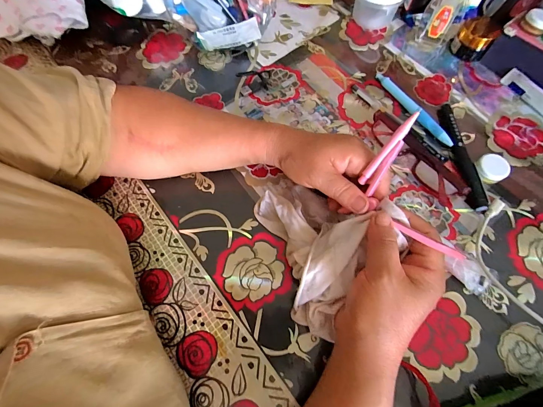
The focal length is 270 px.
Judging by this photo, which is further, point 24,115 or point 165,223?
point 165,223

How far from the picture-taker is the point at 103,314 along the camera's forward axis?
0.195 m

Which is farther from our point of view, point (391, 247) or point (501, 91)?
point (501, 91)

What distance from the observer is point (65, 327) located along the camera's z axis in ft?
0.575

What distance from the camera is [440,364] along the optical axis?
0.244 meters

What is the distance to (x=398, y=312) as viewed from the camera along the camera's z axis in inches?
7.47

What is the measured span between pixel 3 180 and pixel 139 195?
134 millimetres

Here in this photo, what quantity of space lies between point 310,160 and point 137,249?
8.08 inches

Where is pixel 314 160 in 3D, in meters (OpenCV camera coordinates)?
(0.038, -0.038, 0.243)

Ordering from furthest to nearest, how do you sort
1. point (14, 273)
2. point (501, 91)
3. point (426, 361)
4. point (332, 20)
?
point (332, 20) → point (501, 91) → point (426, 361) → point (14, 273)

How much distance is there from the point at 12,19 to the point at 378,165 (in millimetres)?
537

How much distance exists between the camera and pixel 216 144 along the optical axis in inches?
11.01

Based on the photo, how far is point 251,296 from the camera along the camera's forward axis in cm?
27.2

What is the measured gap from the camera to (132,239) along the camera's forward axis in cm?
29.8

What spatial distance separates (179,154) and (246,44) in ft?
0.690

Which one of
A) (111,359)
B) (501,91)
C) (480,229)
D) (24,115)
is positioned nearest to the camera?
(111,359)

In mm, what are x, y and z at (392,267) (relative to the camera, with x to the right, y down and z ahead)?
(87, 46, 197)

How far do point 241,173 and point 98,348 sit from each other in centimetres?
20.9

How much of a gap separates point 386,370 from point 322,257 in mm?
89

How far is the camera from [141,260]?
0.948 ft

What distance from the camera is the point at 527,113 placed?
0.337m

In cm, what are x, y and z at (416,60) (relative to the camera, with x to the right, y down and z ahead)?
(20.2, -19.9, 38.1)

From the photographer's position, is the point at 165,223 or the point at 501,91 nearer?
the point at 165,223
